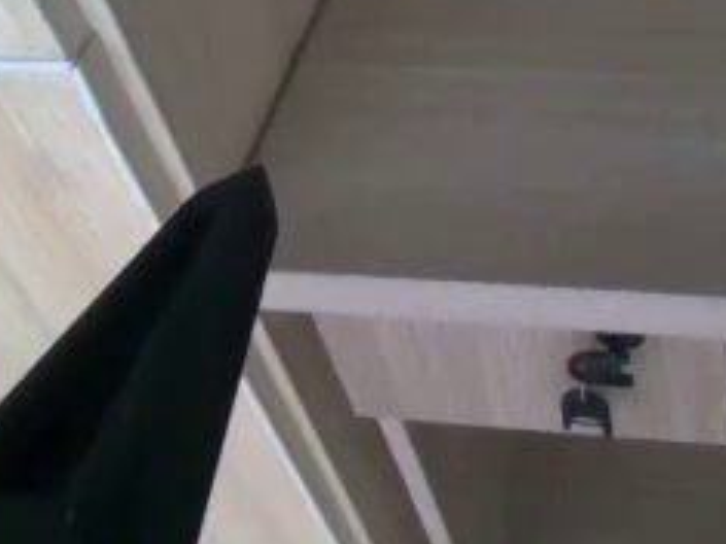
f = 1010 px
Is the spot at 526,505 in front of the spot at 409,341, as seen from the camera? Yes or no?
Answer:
No
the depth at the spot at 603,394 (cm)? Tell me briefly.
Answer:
Approximately 46.2 cm.
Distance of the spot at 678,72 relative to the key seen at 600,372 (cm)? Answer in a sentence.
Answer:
I get 14.7 cm.
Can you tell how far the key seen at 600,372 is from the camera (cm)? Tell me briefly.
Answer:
42.6 cm from the camera.
